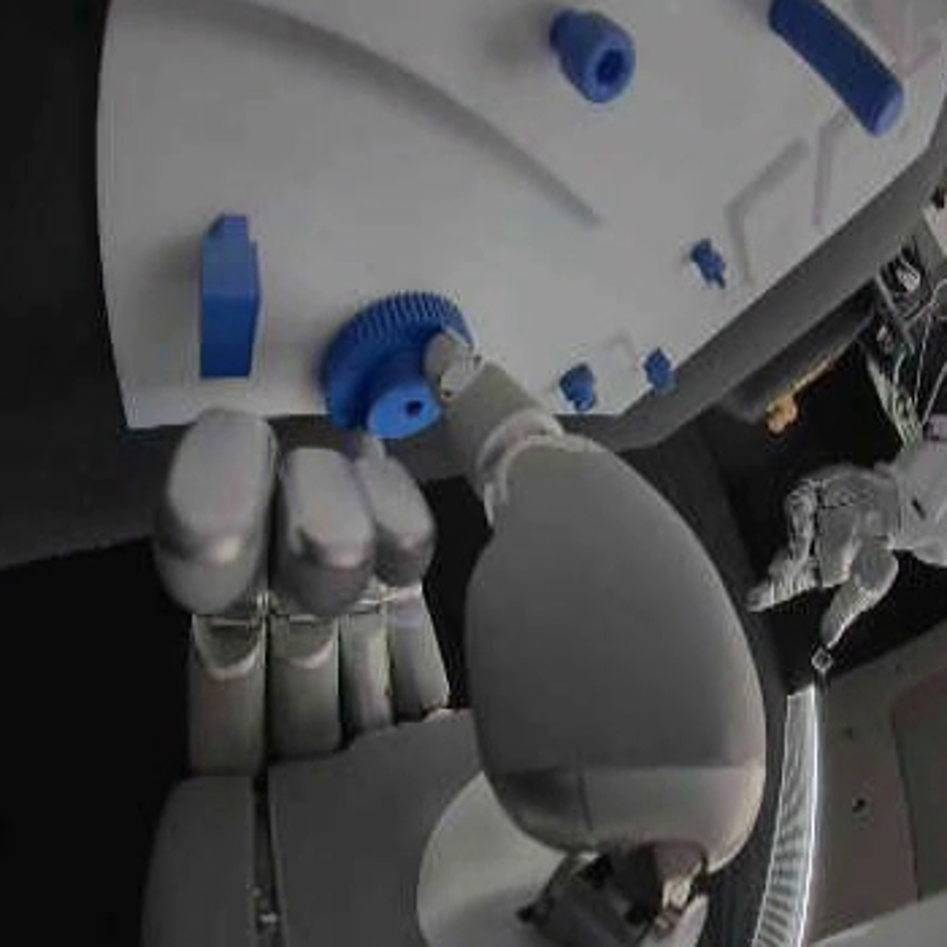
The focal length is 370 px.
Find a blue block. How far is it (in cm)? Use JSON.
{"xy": [225, 298], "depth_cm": 5.9}
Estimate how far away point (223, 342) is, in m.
0.07
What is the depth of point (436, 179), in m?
0.08
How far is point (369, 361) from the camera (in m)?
0.12
